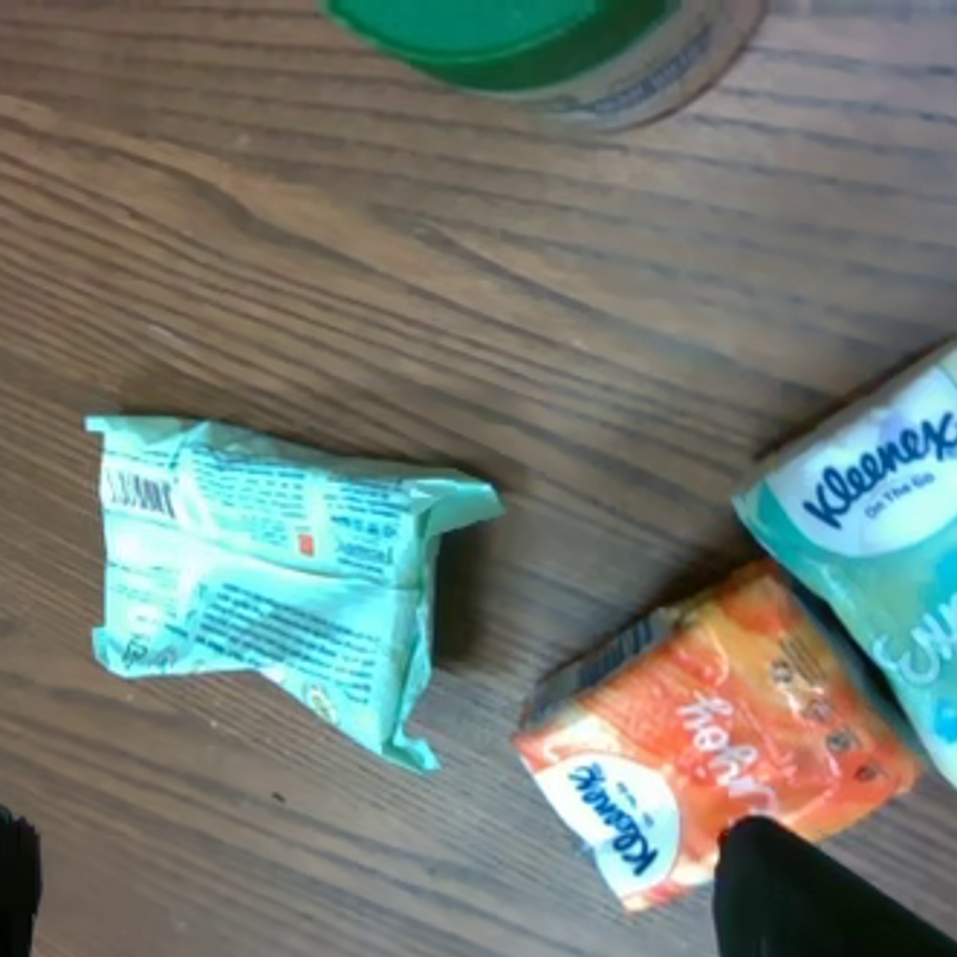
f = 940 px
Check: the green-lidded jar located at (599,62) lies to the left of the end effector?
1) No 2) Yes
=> 1
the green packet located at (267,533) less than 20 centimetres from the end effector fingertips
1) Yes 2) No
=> 1
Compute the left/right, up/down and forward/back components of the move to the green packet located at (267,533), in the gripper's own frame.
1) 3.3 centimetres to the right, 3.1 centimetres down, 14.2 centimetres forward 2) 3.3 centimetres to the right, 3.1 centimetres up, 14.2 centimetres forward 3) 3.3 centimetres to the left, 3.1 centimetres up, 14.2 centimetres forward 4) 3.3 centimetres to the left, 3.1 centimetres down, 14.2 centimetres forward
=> 4
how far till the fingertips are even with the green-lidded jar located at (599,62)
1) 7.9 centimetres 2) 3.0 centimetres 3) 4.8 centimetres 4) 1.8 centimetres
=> 1
